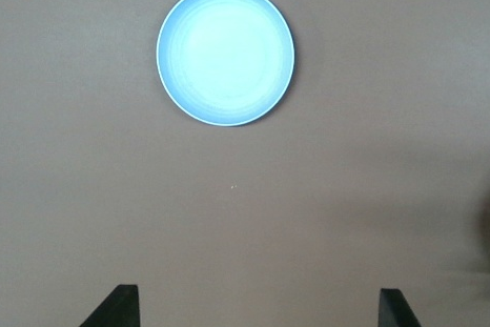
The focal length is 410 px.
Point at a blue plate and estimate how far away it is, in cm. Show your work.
Location: (225, 55)
Edge pixels: (156, 55), (294, 55)
Apparent size = 294 - 156 = 138 px
True size ≈ 20.0 cm
Depth = focal length × true size / apparent size = 410 × 20.0 / 138 = 59.4 cm
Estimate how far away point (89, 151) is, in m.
0.633
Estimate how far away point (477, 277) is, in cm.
64.8
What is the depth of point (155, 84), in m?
0.612
